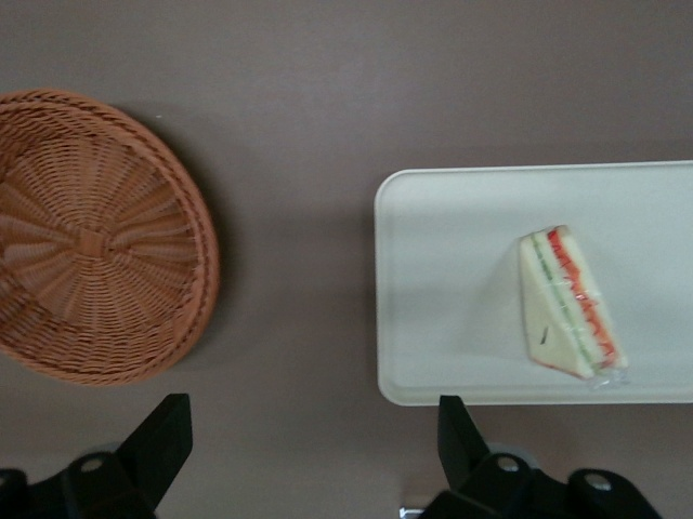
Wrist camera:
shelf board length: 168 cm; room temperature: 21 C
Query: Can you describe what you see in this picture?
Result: A round woven basket sits on the left of a grey surface, and a wrapped wedge-shaped sandwich lies on a white tray to the right, with black gripper parts at the bottom.
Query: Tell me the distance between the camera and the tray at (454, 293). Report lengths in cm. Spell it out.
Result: forty-five centimetres
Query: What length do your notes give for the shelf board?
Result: The shelf board is listed as 168 cm long.
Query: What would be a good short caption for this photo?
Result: Wicker basket and sandwich on tray
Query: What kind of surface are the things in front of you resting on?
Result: A plain grey surface
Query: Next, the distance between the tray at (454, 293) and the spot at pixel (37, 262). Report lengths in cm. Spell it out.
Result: forty-five centimetres
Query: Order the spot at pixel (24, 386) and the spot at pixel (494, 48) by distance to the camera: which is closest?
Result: the spot at pixel (494, 48)
